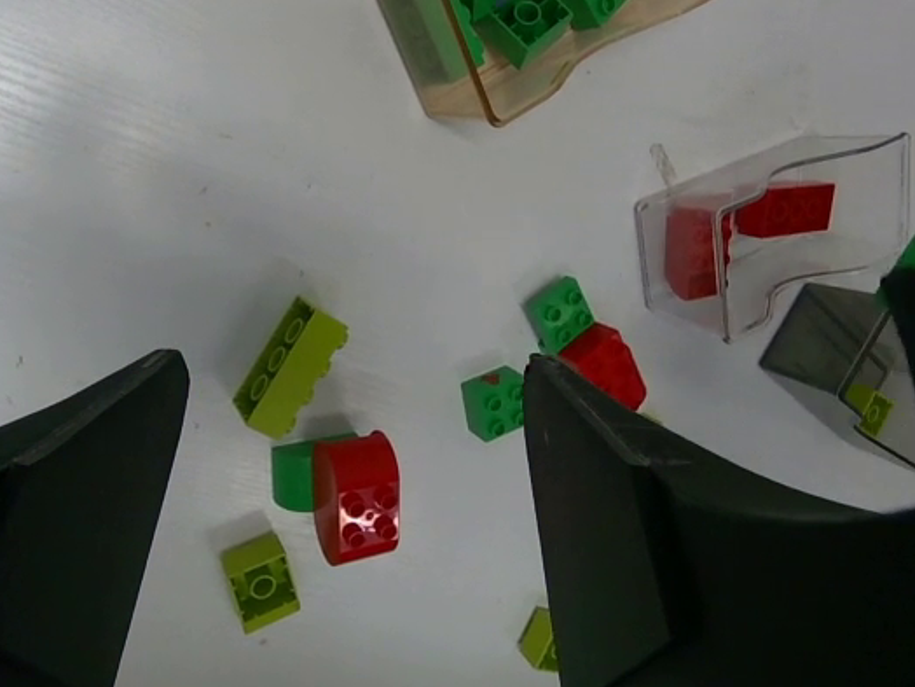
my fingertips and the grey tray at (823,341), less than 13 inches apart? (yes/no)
No.
